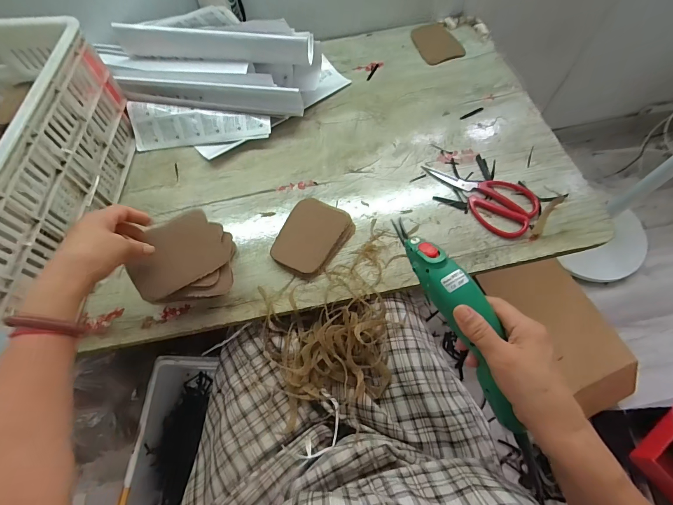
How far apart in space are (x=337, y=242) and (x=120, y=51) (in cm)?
53.2

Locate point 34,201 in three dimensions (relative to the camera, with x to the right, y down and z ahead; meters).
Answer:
(-0.383, -0.065, 0.417)

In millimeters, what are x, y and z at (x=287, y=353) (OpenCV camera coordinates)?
(-70, 144, 470)

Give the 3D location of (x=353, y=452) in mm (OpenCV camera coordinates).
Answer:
(18, 214, 353)

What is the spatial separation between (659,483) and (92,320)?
109.6 centimetres

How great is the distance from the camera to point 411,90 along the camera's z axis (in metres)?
0.673

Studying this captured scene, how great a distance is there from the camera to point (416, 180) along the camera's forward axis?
22.48 inches

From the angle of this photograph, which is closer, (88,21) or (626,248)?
(88,21)

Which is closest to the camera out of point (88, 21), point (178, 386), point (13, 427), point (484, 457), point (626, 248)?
point (13, 427)

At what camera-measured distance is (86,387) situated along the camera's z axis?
0.692 metres

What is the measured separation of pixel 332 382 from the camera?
0.467m

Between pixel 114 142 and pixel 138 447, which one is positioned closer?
pixel 114 142

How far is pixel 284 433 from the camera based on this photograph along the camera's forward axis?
0.433 metres

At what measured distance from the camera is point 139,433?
74.9 centimetres

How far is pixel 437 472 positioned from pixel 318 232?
331mm

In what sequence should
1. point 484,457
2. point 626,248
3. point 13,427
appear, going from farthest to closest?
point 626,248, point 484,457, point 13,427

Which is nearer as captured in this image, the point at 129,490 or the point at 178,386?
the point at 129,490

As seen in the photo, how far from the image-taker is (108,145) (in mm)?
550

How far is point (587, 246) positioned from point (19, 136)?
772 mm

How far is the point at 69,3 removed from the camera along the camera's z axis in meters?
0.635

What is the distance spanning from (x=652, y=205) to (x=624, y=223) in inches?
11.13

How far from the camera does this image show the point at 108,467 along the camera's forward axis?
88.7 cm

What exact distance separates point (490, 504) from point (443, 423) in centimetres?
16.5
